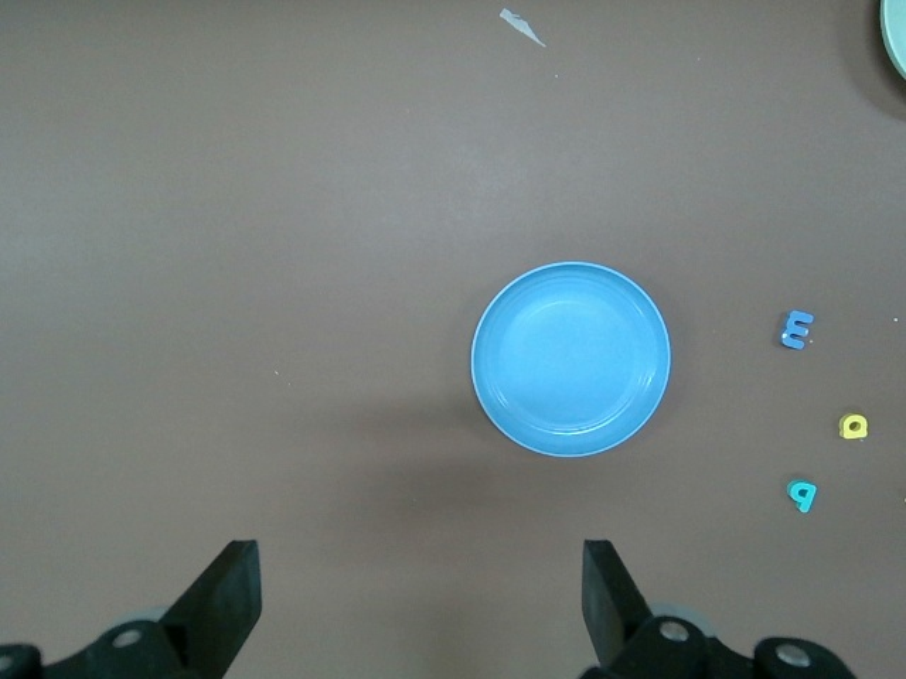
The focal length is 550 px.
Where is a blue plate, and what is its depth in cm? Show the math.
Position in the image: (571, 345)
Endpoints: (472, 359), (670, 359)
Apparent span = 670 - 472 = 198 px
Physical span: about 19.6 cm
Distance from the camera = focal length * physical span / apparent span = 550 * 19.6 / 198 = 54.4 cm
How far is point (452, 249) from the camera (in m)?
0.562
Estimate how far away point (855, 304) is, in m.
0.551
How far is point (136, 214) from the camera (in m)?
0.571
